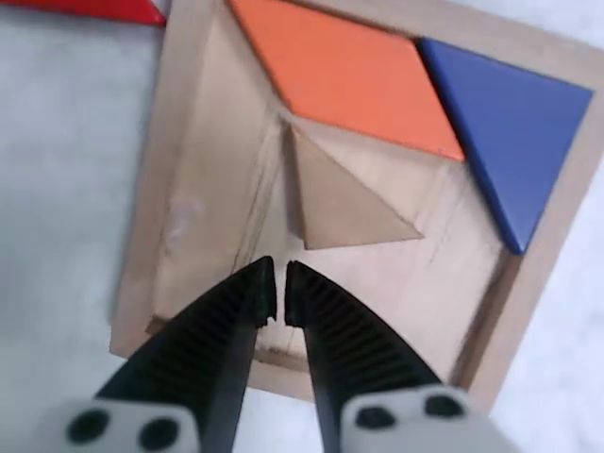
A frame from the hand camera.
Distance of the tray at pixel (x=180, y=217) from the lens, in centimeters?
15.0
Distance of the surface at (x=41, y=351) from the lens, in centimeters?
16.0
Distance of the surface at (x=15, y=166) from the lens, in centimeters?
14.5
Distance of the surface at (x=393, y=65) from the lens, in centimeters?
13.1
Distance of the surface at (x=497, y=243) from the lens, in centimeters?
14.6
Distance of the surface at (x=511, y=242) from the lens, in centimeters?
14.1
